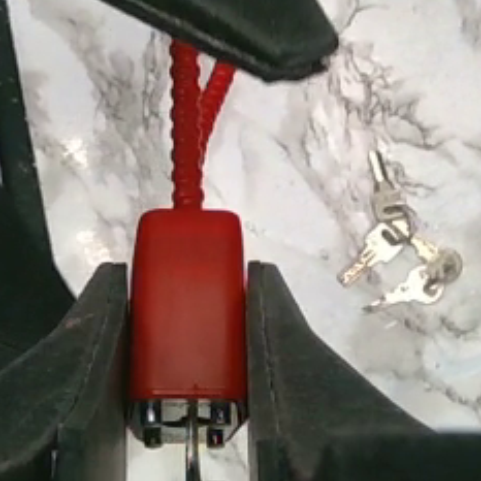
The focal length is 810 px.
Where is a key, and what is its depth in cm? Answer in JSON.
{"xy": [382, 244], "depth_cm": 44.3}
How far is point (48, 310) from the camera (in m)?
0.171
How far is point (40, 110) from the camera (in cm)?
49.5
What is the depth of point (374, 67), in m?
0.472
